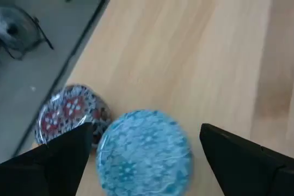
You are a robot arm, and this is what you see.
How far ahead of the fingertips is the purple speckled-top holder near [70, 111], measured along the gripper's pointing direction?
Approximately 0.040 m.
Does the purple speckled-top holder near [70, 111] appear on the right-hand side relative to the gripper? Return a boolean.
false
